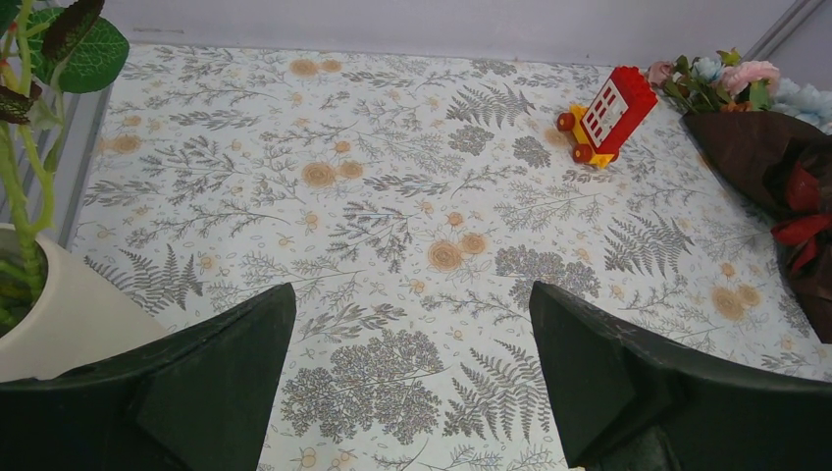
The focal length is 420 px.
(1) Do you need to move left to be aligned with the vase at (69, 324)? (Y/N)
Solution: Y.
